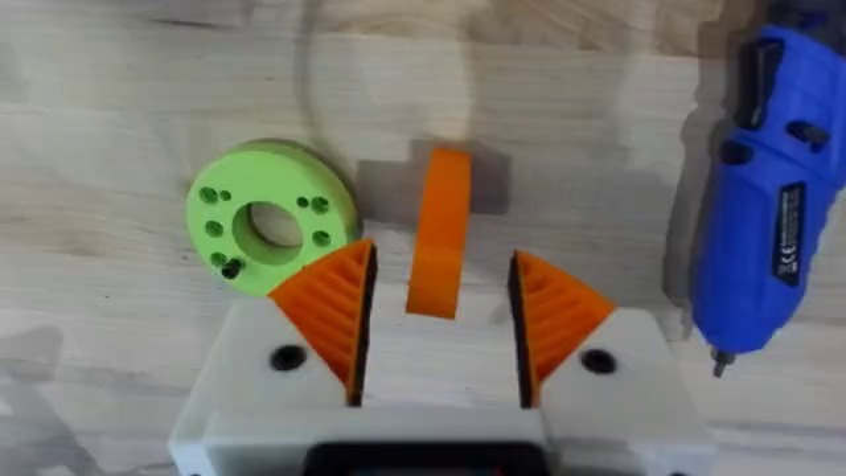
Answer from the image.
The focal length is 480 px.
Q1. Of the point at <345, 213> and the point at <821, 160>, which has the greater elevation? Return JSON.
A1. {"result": "point at <821, 160>"}

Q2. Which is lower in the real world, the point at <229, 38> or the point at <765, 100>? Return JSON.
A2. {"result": "point at <229, 38>"}

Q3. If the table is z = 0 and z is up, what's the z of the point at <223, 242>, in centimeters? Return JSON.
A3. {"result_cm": 2.1}

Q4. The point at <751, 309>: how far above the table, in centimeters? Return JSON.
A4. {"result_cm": 4.4}

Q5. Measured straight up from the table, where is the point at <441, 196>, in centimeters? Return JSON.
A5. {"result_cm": 5.1}

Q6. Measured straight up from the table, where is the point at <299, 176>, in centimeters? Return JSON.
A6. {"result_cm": 2.1}

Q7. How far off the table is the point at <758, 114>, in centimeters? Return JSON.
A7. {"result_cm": 3.2}

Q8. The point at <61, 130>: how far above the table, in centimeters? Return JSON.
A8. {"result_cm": 0.0}

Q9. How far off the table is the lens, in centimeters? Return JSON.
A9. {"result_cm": 23.9}

